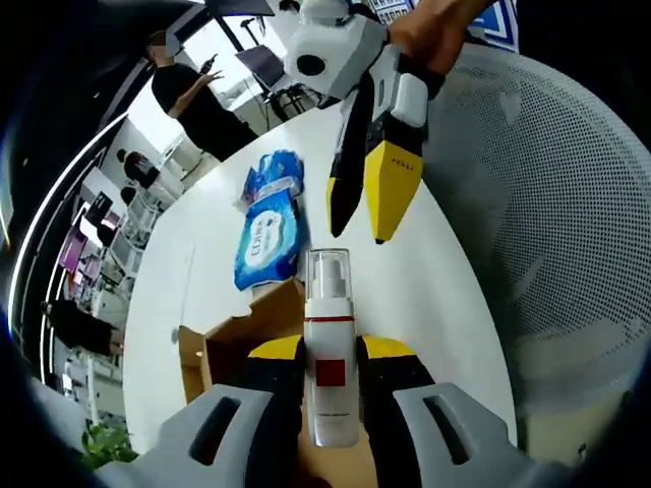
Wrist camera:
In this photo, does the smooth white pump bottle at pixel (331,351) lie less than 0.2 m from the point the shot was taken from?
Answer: yes
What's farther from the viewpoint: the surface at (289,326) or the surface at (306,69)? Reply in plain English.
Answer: The surface at (289,326) is further away.
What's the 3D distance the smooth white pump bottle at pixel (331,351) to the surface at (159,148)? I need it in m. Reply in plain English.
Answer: Estimated: 5.742 m.
